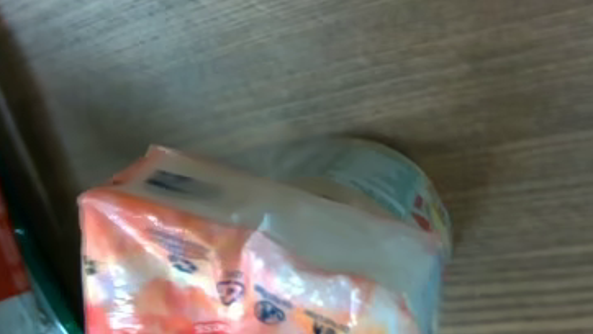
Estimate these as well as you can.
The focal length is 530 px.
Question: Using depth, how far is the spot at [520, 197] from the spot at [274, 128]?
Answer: 8.3 centimeters

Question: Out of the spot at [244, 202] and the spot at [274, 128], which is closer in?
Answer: the spot at [244, 202]

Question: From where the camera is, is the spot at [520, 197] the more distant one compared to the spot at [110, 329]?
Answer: yep

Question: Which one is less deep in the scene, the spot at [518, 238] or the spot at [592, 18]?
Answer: the spot at [592, 18]

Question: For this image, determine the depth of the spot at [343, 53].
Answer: 16.8 centimeters

